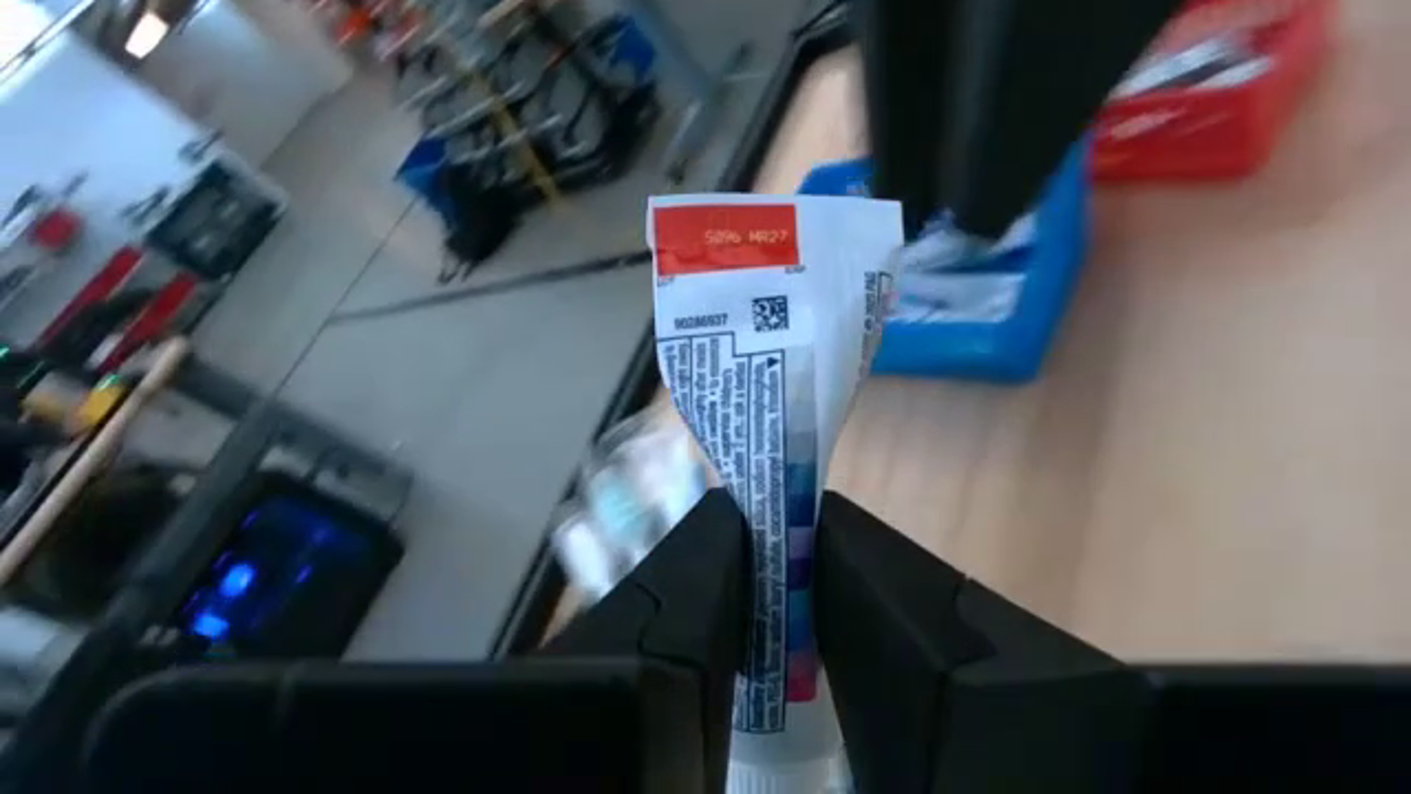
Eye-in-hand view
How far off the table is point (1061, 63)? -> roughly 19.4 centimeters
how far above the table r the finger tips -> roughly 18.3 centimeters
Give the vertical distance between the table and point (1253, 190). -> roughly 0.0 centimeters
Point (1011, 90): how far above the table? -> roughly 19.6 centimeters
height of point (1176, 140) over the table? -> roughly 2.8 centimeters
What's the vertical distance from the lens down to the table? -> roughly 26.5 centimeters
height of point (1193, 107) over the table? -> roughly 4.6 centimeters
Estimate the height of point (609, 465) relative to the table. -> roughly 8.4 centimeters
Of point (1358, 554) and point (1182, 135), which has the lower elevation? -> point (1358, 554)
